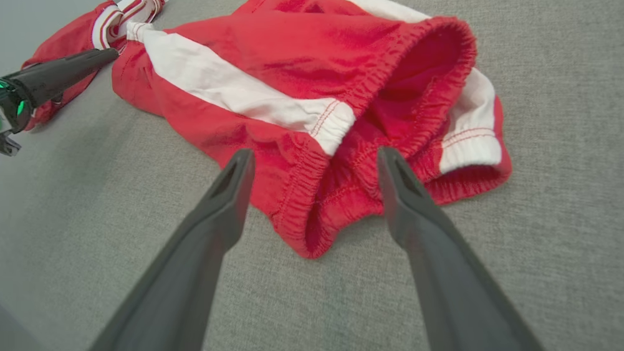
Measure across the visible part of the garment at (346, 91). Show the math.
Real size ≈ 17.7 cm
Edge pixels: (201, 149), (474, 42)
Apparent size = √((474 − 201)² + (149 − 42)²) = 293 px
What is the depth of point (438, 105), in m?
0.138
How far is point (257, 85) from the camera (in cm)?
19.6
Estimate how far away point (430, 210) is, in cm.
7.9
